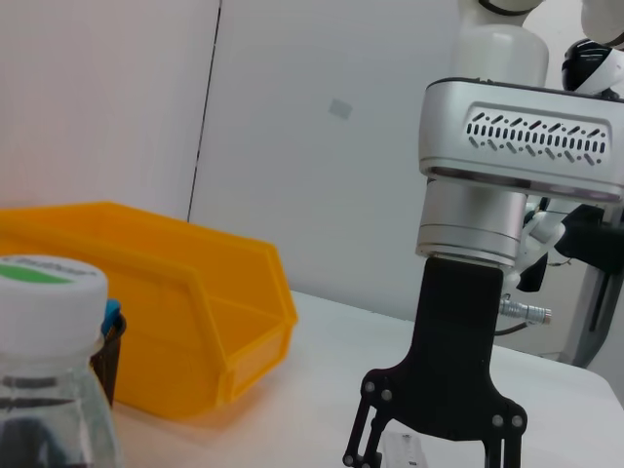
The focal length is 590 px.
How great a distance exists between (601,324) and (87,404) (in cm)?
206.1

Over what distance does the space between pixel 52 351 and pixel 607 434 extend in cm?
56.5

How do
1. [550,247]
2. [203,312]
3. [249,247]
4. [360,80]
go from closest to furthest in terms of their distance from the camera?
[203,312]
[249,247]
[360,80]
[550,247]

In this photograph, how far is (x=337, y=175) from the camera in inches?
32.53

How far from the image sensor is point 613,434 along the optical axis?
1.858 ft

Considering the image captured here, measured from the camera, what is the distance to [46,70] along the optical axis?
1.791 feet

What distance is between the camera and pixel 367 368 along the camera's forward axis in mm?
607

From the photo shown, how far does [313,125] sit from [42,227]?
1.536ft

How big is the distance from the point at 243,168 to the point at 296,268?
0.165 meters

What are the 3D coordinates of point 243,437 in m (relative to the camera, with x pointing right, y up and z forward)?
(-0.045, -0.146, 0.434)

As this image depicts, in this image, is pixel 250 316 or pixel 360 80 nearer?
pixel 250 316

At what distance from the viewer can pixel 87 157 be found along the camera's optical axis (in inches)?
24.85

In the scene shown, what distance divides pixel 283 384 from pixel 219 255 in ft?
0.423

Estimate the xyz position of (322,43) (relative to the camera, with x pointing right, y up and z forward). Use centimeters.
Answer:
(2.2, 26.2, 80.7)

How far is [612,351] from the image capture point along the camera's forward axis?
1.902 meters

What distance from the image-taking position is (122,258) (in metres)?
0.415

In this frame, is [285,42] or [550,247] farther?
[550,247]

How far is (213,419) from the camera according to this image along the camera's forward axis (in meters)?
0.450

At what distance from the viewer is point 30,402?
14.8 centimetres

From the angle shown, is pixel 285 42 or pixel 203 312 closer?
pixel 203 312

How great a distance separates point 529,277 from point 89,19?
178.1 centimetres

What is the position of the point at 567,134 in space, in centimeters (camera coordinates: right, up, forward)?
(11.3, 4.4, 25.9)

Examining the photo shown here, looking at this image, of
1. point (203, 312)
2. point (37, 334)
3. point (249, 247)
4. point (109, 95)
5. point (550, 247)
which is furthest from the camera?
point (550, 247)
